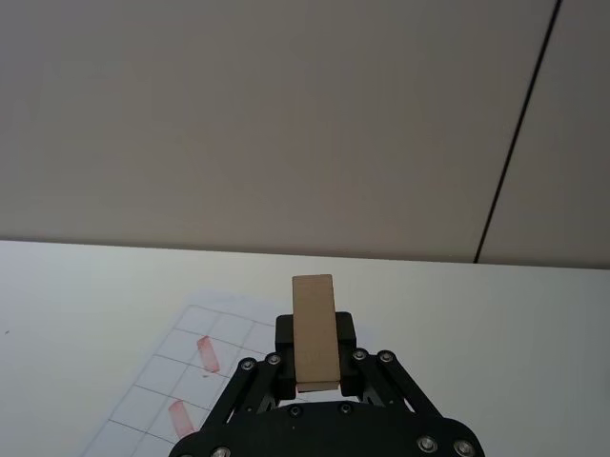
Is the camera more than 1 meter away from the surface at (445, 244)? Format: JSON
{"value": false}
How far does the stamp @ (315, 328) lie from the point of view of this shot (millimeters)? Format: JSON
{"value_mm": 158}
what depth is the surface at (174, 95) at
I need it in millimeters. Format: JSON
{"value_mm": 357}
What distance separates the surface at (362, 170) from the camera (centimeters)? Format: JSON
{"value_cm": 38.5}
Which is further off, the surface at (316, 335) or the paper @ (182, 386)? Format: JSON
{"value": "paper @ (182, 386)"}
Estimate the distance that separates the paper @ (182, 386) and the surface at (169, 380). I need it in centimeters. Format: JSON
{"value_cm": 1.4}
